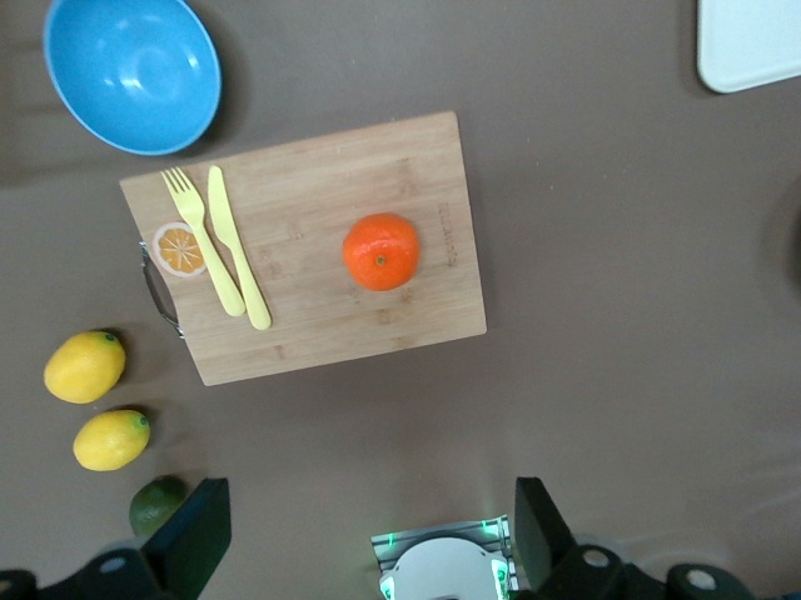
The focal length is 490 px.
Width of the orange near <382, 244> greater than 17 cm?
A: No
B: Yes

A

Estimate the distance from the camera to the plate near <132, 65>.
A: 88.7 cm
B: 42.3 cm
C: 186.0 cm
D: 20.2 cm

B

Q: distance between the plate near <132, 65> and the cutting board near <298, 194>?
A: 17.8 cm
B: 38.5 cm

A

